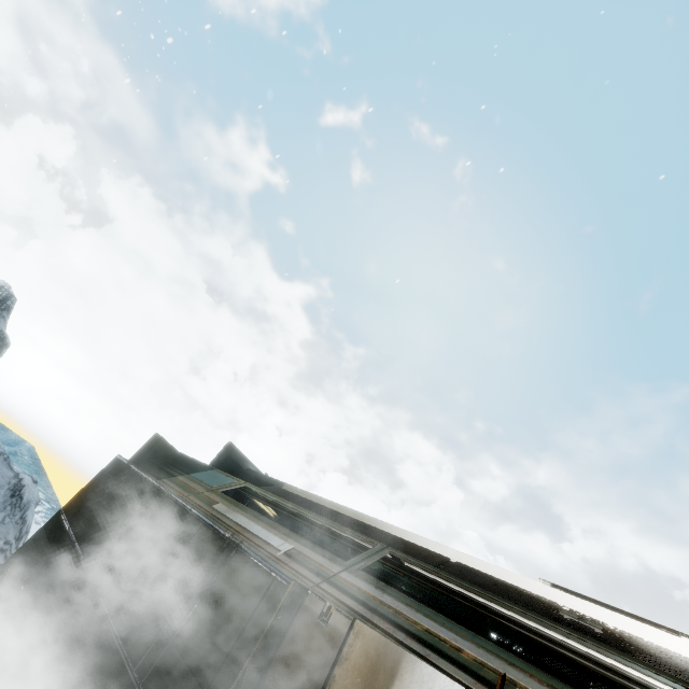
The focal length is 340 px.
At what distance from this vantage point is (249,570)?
12.5ft

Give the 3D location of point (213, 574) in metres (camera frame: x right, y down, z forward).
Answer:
(-1.52, 2.67, 4.00)

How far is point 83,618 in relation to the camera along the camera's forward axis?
4543 millimetres

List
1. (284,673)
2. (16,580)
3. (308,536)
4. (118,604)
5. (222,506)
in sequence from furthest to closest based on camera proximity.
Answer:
(308,536) > (16,580) > (222,506) > (118,604) > (284,673)

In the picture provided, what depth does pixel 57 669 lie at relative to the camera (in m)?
4.09

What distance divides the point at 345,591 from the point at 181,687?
1664 mm

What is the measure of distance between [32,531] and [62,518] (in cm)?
1316

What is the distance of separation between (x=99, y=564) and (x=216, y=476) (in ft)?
7.88

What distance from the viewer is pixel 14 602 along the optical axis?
18.6 feet

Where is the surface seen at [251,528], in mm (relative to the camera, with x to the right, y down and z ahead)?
(-1333, 2627, 4930)

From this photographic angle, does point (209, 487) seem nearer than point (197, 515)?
No

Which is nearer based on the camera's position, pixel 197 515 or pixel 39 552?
pixel 197 515

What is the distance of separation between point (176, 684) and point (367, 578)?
2.00 meters

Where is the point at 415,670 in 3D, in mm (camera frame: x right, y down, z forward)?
(429, 1979, 2094)

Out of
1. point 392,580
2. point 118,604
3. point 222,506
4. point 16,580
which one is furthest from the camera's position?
point 392,580

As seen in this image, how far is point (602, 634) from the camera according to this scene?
3.93 m

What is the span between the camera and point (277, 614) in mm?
3291

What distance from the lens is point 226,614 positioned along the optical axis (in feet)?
11.5

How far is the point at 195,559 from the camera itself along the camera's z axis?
4348mm

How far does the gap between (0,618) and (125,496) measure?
2.20 m

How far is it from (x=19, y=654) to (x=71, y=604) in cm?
72

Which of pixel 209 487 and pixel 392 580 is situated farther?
pixel 392 580

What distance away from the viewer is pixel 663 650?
3756mm
